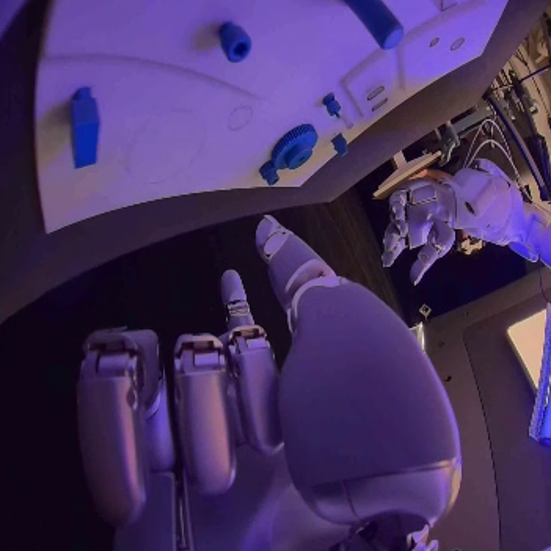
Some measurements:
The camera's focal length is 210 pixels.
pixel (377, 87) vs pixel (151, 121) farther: Pixel (377, 87).
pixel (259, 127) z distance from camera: 19.1 cm.
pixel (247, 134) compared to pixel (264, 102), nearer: Pixel (264, 102).
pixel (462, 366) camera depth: 157.8 cm.
